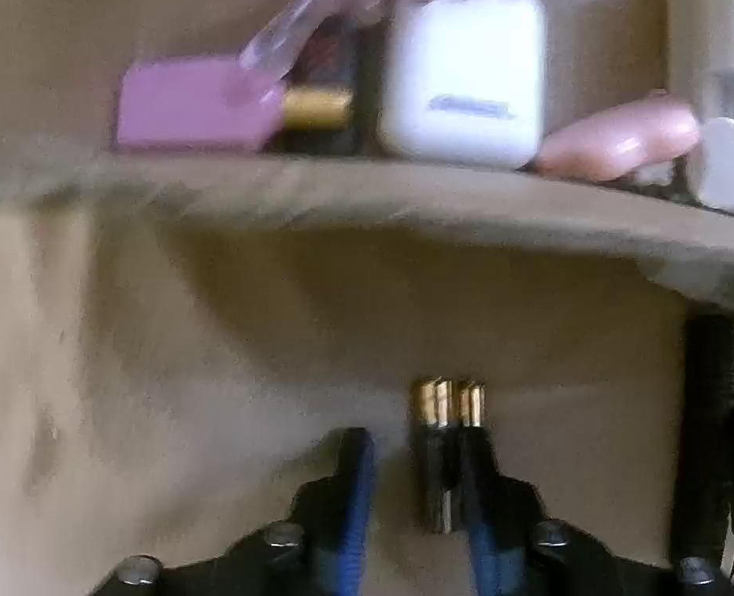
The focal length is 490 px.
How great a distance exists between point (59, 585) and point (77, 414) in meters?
0.053

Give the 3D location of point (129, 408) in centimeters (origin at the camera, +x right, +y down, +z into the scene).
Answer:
(-5.6, 2.5, 10.2)

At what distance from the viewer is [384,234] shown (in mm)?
110

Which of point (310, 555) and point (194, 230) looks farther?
point (194, 230)

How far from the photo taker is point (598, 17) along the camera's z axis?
0.109 meters

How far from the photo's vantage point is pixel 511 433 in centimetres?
11.1

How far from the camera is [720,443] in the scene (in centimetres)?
11.3

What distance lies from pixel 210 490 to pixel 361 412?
4.1 cm

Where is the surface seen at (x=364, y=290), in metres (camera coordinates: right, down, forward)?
(-0.001, -0.002, 0.109)

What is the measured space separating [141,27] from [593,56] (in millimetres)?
122

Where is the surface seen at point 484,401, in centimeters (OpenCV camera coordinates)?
(2.8, 2.5, 11.1)

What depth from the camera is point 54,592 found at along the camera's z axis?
0.096 metres

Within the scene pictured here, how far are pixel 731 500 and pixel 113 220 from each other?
0.193 m

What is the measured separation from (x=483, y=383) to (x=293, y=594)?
0.216 ft

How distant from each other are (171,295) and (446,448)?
0.072 meters

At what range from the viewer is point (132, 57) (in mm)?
104

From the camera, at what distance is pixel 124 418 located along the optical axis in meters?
0.102

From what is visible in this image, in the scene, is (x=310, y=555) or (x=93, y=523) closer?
(x=310, y=555)

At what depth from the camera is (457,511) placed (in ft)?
0.346

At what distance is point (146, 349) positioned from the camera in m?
0.103
